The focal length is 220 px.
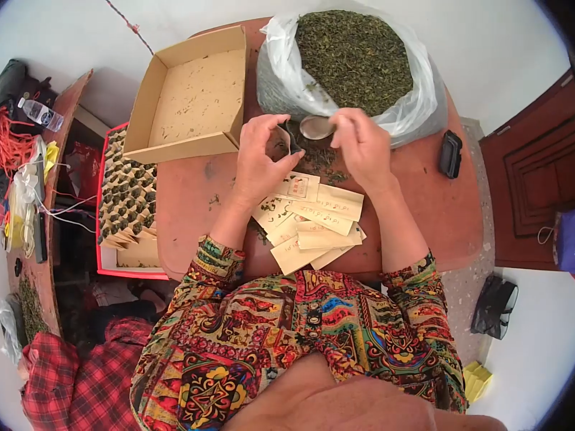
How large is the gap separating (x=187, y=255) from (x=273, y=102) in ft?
1.185

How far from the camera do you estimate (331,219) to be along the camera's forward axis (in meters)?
0.375

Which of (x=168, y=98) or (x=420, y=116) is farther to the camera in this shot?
(x=168, y=98)

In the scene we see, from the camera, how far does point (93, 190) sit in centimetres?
72.1

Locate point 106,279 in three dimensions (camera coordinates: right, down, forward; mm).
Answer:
(-962, 350, 858)

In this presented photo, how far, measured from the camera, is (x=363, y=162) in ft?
0.894

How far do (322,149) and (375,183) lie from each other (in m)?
0.155

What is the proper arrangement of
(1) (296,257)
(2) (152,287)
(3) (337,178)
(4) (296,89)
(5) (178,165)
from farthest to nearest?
(2) (152,287)
(5) (178,165)
(3) (337,178)
(1) (296,257)
(4) (296,89)

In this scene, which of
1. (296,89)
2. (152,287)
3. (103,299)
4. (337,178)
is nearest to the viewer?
(296,89)

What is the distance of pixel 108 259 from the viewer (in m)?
0.646

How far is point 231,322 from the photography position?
232mm

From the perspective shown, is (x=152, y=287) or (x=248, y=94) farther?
(x=152, y=287)

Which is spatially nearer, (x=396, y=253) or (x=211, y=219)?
(x=396, y=253)

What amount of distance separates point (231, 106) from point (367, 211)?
361 millimetres

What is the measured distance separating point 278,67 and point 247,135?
0.431ft

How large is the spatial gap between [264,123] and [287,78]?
0.298ft

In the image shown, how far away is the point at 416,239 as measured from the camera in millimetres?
315

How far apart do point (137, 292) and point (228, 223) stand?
1125mm

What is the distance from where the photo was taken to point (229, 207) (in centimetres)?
34.3

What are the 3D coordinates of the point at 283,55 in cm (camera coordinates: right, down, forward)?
(-0.1, -26.1, 29.2)

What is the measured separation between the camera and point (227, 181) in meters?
0.428

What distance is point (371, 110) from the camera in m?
0.383

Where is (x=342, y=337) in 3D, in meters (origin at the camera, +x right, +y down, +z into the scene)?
(0.065, 0.139, 0.220)
